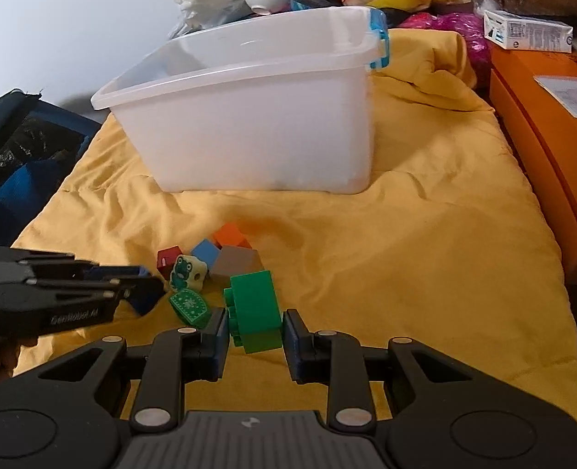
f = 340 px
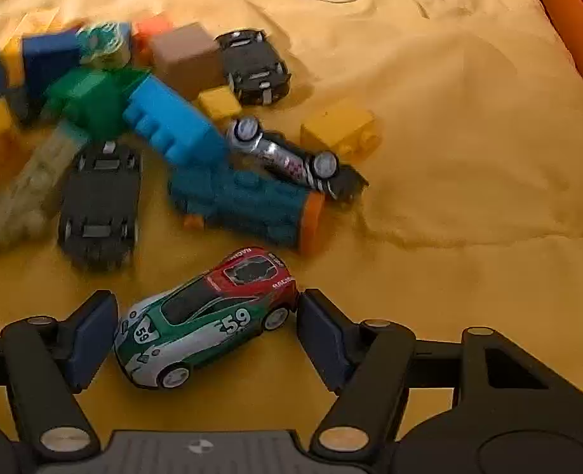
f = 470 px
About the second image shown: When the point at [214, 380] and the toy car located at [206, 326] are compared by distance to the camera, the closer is the toy car located at [206, 326].
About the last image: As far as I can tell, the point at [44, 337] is 3.5 inches from the camera.
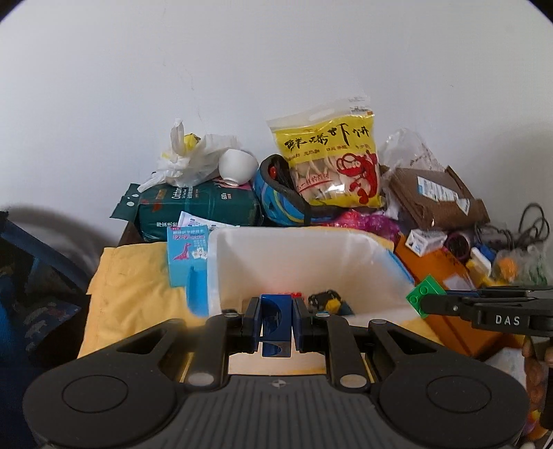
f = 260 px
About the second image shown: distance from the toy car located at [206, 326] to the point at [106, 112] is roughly 5.1 inches
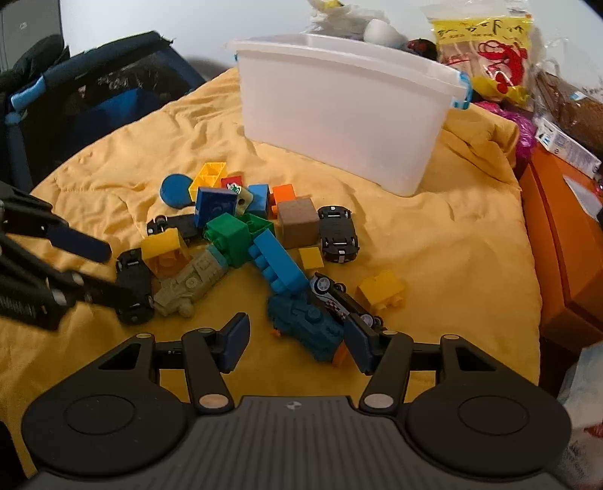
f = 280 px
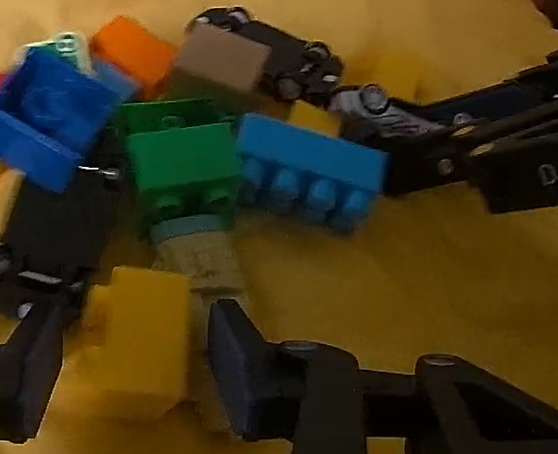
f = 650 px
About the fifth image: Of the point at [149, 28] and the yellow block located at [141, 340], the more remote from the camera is the point at [149, 28].
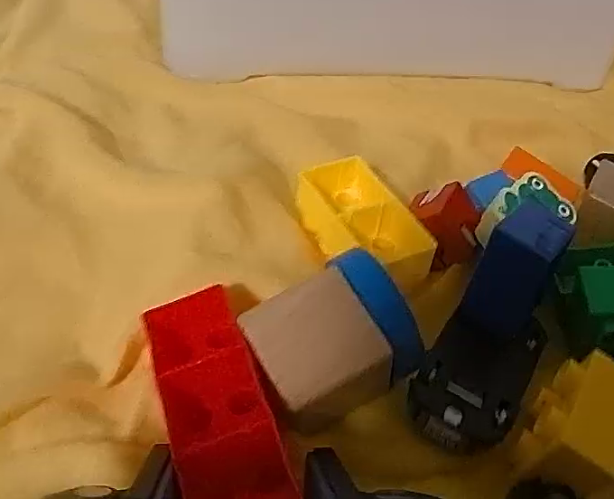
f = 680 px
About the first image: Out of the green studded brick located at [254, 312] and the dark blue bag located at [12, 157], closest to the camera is the green studded brick.
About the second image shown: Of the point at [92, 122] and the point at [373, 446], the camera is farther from the point at [92, 122].
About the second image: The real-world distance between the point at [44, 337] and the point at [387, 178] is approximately 6.5 inches.
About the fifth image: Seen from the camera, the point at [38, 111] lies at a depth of 7.0 inches.
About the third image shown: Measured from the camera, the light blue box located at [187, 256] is 16.6 inches away.
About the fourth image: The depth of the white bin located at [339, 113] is 10.5 inches.
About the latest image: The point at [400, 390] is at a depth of 7.5 inches.
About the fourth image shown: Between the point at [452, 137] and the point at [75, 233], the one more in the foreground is the point at [75, 233].
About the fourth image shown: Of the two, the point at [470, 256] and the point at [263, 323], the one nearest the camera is the point at [263, 323].
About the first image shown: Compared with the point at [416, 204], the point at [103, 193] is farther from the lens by 4.9 inches.
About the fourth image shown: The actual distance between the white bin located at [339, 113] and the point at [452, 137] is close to 9.4 inches.
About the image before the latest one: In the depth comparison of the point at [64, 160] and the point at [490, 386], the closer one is the point at [490, 386].
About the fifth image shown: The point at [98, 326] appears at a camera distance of 6.1 inches.
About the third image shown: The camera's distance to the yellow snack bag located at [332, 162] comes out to 23.4 inches.
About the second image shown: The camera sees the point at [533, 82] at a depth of 10.3 inches.
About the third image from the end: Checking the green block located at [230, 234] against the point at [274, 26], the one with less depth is the green block located at [230, 234].
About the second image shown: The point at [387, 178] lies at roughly 8.4 inches from the camera.
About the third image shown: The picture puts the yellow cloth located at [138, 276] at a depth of 15.9 inches.
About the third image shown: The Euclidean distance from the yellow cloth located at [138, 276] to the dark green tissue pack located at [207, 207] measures 8.3 inches.
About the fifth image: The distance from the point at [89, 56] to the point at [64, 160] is 2.6 inches.
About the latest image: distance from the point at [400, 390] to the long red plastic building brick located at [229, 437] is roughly 2.6 inches
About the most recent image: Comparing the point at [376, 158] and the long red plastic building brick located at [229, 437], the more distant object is the point at [376, 158].
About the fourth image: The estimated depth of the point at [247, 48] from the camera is 9.8 inches.
